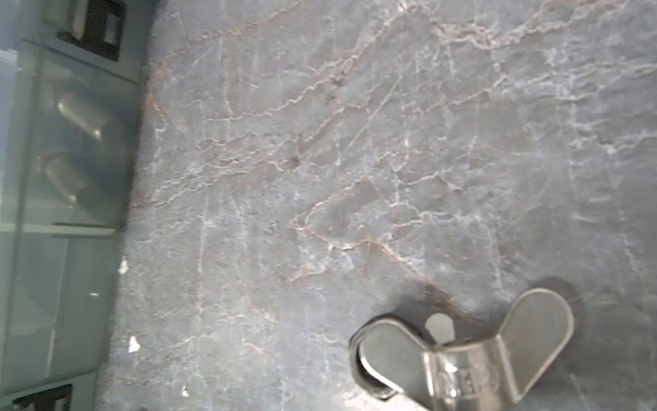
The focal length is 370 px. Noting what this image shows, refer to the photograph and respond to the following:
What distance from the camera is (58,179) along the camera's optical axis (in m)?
0.199

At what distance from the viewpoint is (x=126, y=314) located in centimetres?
22.2

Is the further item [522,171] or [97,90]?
[97,90]

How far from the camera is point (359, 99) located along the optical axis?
0.438ft

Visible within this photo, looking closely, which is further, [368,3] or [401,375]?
[368,3]

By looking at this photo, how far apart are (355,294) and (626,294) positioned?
0.078 m

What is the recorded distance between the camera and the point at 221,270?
17.3 cm

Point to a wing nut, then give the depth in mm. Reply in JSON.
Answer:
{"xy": [463, 360], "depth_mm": 87}

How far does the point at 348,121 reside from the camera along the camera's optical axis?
136mm

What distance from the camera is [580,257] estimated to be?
0.085 metres

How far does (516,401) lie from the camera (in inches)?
3.27

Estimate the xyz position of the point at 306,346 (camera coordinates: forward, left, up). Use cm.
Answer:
(13.9, 0.7, -4.9)

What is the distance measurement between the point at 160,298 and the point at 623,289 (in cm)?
19.9

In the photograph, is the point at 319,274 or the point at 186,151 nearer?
the point at 319,274

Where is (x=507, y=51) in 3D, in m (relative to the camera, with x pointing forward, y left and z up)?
(0.102, -0.050, 0.040)

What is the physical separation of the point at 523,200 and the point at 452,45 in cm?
4.9

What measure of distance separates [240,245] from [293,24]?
0.086 metres

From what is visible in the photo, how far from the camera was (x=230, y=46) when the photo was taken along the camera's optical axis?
0.182 m
